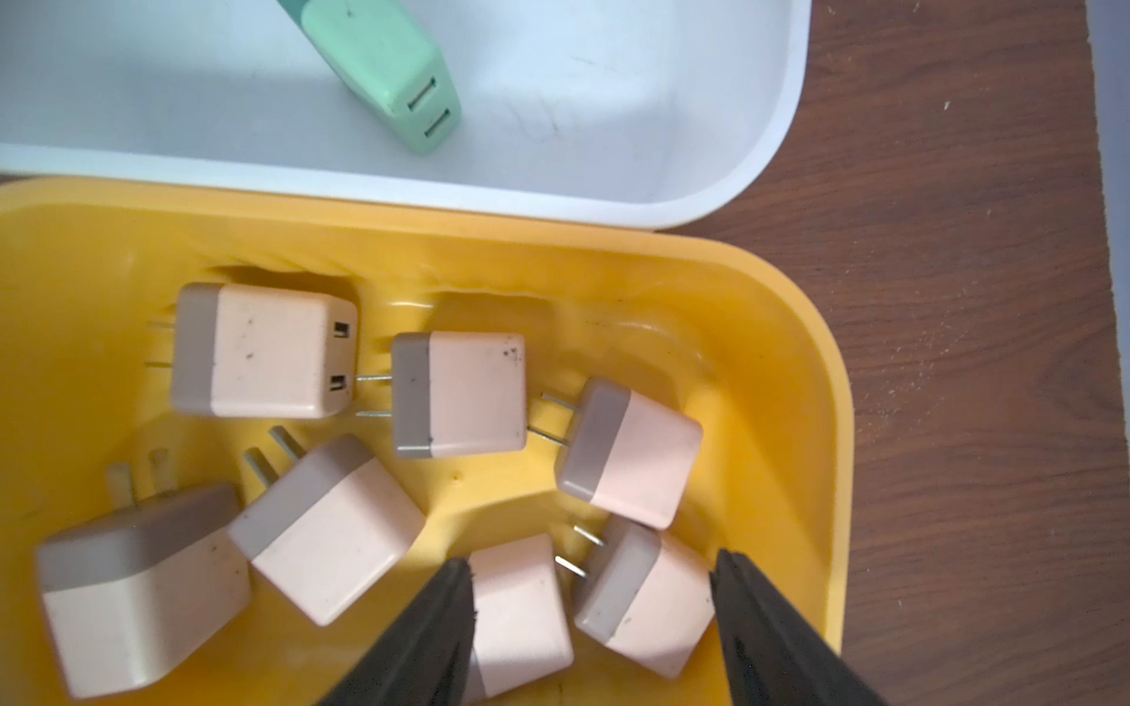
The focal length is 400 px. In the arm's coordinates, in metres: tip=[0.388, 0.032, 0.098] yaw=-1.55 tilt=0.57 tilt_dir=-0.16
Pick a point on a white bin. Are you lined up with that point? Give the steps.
White bin: at (611, 122)
Spot straight below the gripper: (562, 499)
Offset right in the picture ≈ 0.018 m
Offset up in the picture ≈ 0.153 m
Picture right, in the arm's axes = (cos(yaw), sin(yaw)) = (cos(-1.55), sin(-1.55)) = (0.021, -1.000)
Picture up, in the arm's axes = (-sin(yaw), cos(yaw)) = (1.000, 0.021)
Move = offset right × picture right + offset up × picture up = 0.018 × (0.021, -1.000) + 0.153 × (1.000, 0.021) = (0.153, -0.015) m
New position = tip + move = (0.388, 0.032) + (0.153, -0.015) = (0.541, 0.017) m
Length of the move = √(0.153² + (-0.015)²) = 0.154 m
Lined up (within 0.02 m)? 0.154 ≥ 0.02, so no
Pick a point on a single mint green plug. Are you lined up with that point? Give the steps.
Single mint green plug: at (379, 67)
Spot straight below the gripper: (562, 499)
Offset right in the picture ≈ -0.064 m
Offset up in the picture ≈ 0.138 m
Picture right, in the arm's axes = (cos(yaw), sin(yaw)) = (cos(-1.55), sin(-1.55)) = (0.021, -1.000)
Picture up, in the arm's axes = (-sin(yaw), cos(yaw)) = (1.000, 0.021)
Move = offset right × picture right + offset up × picture up = -0.064 × (0.021, -1.000) + 0.138 × (1.000, 0.021) = (0.137, 0.067) m
New position = tip + move = (0.388, 0.032) + (0.137, 0.067) = (0.525, 0.099) m
Length of the move = √(0.137² + 0.067²) = 0.153 m
Lined up (within 0.02 m)? 0.153 ≥ 0.02, so no
